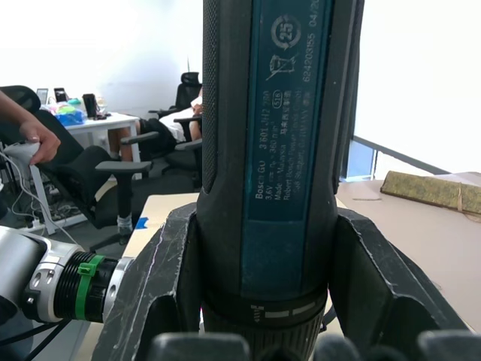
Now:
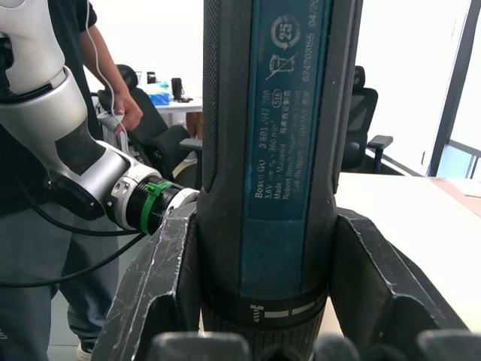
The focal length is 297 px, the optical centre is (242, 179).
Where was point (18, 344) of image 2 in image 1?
out of view
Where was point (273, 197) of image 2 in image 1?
moved
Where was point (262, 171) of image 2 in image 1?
moved
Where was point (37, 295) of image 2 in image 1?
out of view
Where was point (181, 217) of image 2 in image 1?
on the gripper
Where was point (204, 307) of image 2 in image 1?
on the gripper
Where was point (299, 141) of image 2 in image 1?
moved
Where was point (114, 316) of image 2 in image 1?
on the gripper
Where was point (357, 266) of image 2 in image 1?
on the gripper
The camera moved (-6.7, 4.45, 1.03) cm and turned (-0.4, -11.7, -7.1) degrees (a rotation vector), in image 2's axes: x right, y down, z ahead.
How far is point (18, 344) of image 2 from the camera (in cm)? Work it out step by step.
Match in image 1: out of view, so can't triangulate
Estimated depth ≈ 56.5 cm
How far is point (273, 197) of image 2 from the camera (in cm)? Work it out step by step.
Match in image 1: it moved, so can't triangulate
Estimated depth ≈ 6.6 cm
